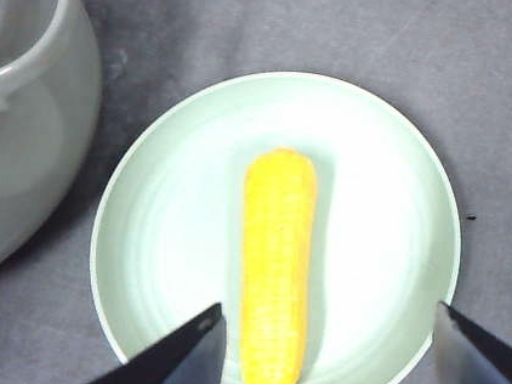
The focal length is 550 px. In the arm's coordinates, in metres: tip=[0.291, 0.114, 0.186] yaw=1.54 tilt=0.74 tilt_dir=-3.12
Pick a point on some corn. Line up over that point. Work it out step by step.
Corn: pixel (276, 275)
Spot straight below the gripper: (341, 374)
Offset right in the picture ≈ -0.032 m
Offset up in the picture ≈ 0.044 m
Picture right, in the arm's axes = (cos(yaw), sin(yaw)) = (cos(1.54), sin(1.54)) = (0.031, 1.000)
Picture up, in the arm's axes = (-sin(yaw), cos(yaw)) = (-1.000, 0.031)
Move = offset right · picture right + offset up · picture up = -0.032 · (0.031, 1.000) + 0.044 · (-1.000, 0.031) = (-0.045, -0.031) m
Target = tip + move = (0.291, 0.114) + (-0.045, -0.031) = (0.246, 0.083) m
Length of the move = √((-0.045)² + (-0.031)²) = 0.055 m
Lined up before moving (within 0.02 m)? 0.055 ≥ 0.02, so no
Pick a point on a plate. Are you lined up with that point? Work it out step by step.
Plate: pixel (164, 151)
Spot straight below the gripper: (341, 374)
Offset right in the picture ≈ -0.103 m
Offset up in the picture ≈ 0.123 m
Picture right, in the arm's axes = (cos(yaw), sin(yaw)) = (cos(1.54), sin(1.54)) = (0.031, 1.000)
Picture up, in the arm's axes = (-sin(yaw), cos(yaw)) = (-1.000, 0.031)
Move = offset right · picture right + offset up · picture up = -0.103 · (0.031, 1.000) + 0.123 · (-1.000, 0.031) = (-0.126, -0.099) m
Target = tip + move = (0.291, 0.114) + (-0.126, -0.099) = (0.165, 0.015) m
Length of the move = √((-0.126)² + (-0.099)²) = 0.160 m
Lined up (within 0.02 m)? 0.160 ≥ 0.02, so no
